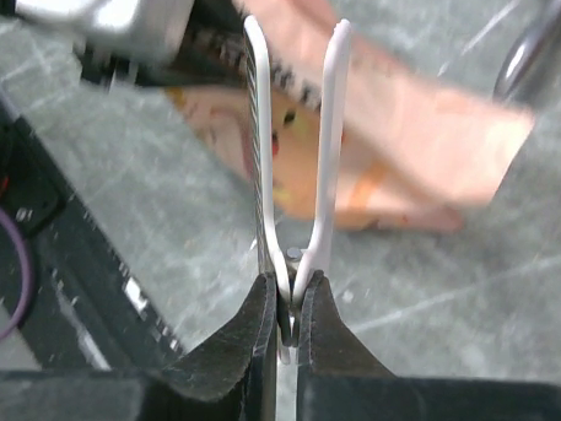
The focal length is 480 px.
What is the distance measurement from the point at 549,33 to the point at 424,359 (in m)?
0.246

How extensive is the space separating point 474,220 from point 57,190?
37.8 cm

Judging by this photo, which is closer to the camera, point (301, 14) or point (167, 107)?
point (301, 14)

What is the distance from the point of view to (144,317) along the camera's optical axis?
42.1 centimetres

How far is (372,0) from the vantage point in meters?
0.414

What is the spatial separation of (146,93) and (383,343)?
313 mm

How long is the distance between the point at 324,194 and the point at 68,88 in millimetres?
443

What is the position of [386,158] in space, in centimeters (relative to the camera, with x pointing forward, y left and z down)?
(24.0, -5.3, -2.6)

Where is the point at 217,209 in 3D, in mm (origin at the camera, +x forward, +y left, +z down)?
(420, 53, -1)

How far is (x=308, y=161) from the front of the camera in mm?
309

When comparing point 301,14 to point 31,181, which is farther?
point 31,181

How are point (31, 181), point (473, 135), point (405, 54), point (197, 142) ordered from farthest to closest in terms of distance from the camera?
1. point (31, 181)
2. point (197, 142)
3. point (405, 54)
4. point (473, 135)

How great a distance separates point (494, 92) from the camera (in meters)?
0.332

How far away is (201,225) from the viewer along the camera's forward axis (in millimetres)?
422

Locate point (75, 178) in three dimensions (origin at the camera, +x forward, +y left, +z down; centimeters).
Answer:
(47.6, 19.6, -3.0)

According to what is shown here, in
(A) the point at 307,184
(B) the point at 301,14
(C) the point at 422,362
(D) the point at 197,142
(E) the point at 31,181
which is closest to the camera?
(B) the point at 301,14

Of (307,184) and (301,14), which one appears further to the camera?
(307,184)

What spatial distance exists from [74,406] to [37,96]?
1.803 ft

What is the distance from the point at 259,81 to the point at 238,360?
0.075 meters

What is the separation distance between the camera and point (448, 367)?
336 millimetres

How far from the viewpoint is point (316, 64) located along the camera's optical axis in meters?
0.244

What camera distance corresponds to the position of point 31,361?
445mm

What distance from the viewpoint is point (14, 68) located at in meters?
0.531
